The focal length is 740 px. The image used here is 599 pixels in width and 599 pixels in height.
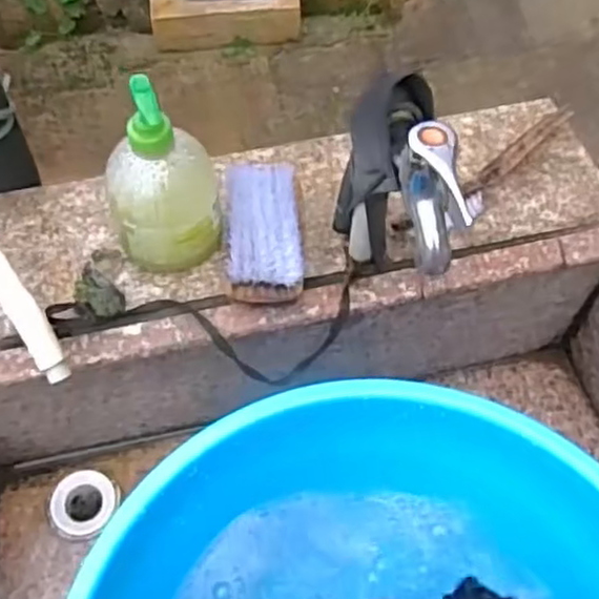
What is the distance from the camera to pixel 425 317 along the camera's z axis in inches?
26.02

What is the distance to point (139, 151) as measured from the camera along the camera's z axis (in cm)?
52.0

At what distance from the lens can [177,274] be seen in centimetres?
60.3

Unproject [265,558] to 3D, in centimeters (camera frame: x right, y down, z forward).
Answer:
(-2.9, 21.5, 61.3)

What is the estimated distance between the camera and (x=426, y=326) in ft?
2.213

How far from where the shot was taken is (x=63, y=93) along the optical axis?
1.367 m

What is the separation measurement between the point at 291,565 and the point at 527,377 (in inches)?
12.58

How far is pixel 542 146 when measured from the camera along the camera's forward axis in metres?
0.684

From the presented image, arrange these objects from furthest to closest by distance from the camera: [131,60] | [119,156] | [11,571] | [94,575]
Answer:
[131,60] → [11,571] → [119,156] → [94,575]

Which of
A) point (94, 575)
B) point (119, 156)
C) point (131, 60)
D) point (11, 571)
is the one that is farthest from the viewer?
point (131, 60)

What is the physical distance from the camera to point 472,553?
0.624m

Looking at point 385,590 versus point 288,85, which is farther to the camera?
point 288,85

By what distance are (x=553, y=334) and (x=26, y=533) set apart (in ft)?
1.784

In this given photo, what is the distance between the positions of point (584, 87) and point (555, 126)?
2.663ft

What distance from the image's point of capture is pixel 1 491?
70.1 cm

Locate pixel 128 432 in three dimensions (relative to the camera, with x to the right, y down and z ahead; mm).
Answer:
(-166, 129, 709)

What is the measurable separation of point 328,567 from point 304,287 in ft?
0.769

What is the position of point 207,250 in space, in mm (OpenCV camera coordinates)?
(-75, -39, 594)

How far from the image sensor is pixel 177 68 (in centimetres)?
135.9

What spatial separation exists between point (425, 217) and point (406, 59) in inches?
43.25

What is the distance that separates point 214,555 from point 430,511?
188mm

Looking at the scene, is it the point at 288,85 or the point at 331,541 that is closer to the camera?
the point at 331,541

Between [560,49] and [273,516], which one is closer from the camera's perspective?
[273,516]
